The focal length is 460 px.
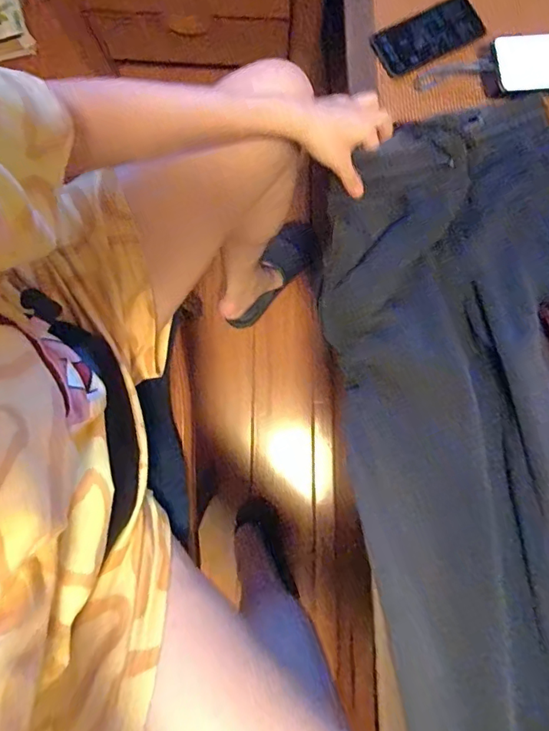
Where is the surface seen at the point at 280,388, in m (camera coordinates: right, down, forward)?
(0.012, 0.023, 1.020)

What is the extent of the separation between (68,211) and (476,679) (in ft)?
2.223

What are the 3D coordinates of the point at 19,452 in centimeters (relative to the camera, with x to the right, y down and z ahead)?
(-12.9, 3.7, 25.0)

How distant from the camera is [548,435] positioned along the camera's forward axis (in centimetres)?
58.1

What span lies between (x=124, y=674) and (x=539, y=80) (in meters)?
0.761

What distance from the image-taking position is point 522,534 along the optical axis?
2.033ft

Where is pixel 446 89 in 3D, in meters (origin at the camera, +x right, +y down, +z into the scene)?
(0.238, -0.387, 0.566)

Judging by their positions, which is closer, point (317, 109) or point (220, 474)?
point (317, 109)

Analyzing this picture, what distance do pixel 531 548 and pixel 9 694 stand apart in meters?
0.548

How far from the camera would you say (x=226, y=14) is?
2.489 ft

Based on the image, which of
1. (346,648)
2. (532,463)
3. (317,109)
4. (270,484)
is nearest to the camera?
(317,109)

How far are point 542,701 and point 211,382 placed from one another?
26.69 inches

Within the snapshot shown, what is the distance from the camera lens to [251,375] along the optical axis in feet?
3.349

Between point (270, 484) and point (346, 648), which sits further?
point (270, 484)

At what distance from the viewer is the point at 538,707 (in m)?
0.593

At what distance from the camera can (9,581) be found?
0.904 ft

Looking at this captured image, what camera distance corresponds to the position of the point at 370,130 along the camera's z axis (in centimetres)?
45.8

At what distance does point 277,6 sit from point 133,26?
29.6cm

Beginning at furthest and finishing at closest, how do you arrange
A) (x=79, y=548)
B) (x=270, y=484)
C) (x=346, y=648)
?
1. (x=270, y=484)
2. (x=346, y=648)
3. (x=79, y=548)

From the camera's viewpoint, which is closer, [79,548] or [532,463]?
[79,548]

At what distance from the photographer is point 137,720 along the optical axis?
0.447 metres

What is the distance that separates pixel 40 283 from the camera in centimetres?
38.7

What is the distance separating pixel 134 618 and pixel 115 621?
0.052ft
